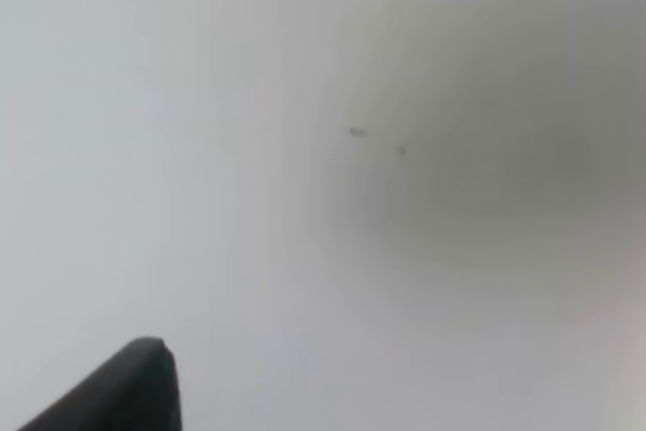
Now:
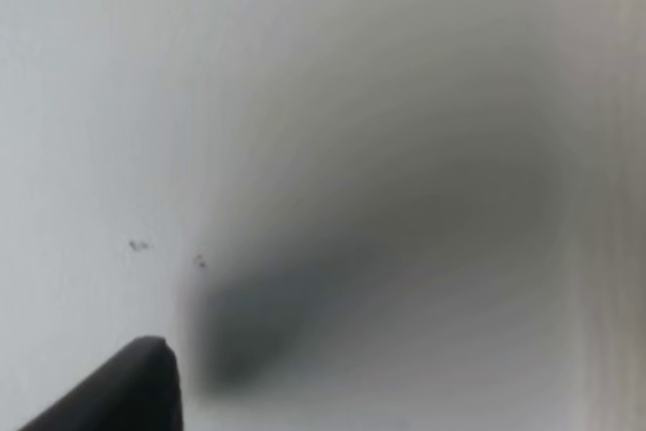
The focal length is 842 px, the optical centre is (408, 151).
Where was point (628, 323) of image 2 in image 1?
out of view
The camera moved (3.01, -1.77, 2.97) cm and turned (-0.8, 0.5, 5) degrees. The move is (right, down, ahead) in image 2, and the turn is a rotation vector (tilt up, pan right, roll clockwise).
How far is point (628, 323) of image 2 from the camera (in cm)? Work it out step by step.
Same point in image 1: out of view, so can't triangulate
Depth by eye ≈ 11.7 cm
